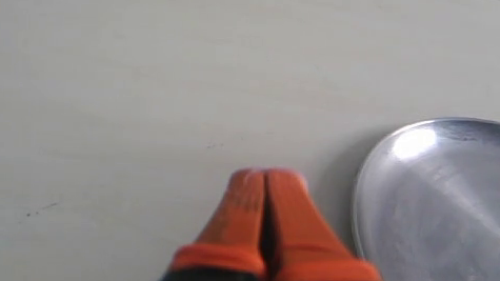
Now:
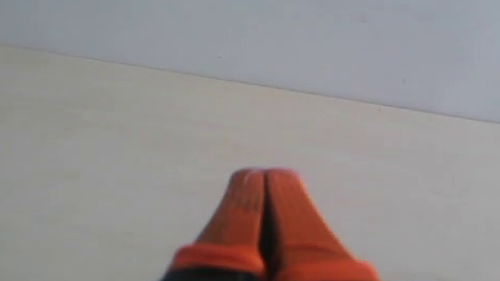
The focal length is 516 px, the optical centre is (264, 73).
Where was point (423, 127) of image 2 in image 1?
[458, 3]
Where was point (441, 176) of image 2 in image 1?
[481, 41]
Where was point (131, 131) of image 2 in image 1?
out of view
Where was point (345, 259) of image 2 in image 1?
on the gripper
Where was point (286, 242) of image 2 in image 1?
on the gripper
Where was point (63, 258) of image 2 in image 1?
[80, 83]
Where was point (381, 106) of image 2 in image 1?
out of view
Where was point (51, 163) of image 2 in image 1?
[62, 8]
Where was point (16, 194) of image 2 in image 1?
[26, 29]
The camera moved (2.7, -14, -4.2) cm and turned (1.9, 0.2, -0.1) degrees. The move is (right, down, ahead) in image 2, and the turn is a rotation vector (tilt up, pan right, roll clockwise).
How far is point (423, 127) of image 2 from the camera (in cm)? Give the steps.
Match in image 1: (458, 3)
Lens distortion: small
Corrected for the turn = (458, 3) rotated by (-1.9, -0.2, 0.1) degrees = (455, 21)
Shift in y = 21 - 127 = -106 px
Pixels from centre = 21 - 73 = -52 px
Depth = (focal length * move down - pixels from centre * move ahead) / shift = (516 * (-14) - (-52) * (-4.2)) / (-106) = (-7224 - 218.4) / (-106) = -7442.4 / (-106) = 70.2 cm
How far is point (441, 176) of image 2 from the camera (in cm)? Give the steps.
Match in image 1: (481, 41)
Lens distortion: small
Corrected for the turn = (481, 41) rotated by (-1.9, -0.2, 0.1) degrees = (479, 59)
Shift in y = 59 - 176 = -117 px
Pixels from centre = 59 - 73 = -14 px
Depth = (focal length * move down - pixels from centre * move ahead) / shift = (516 * (-14) - (-14) * (-4.2)) / (-117) = (-7224 - 58.8) / (-117) = -7282.8 / (-117) = 62.2 cm
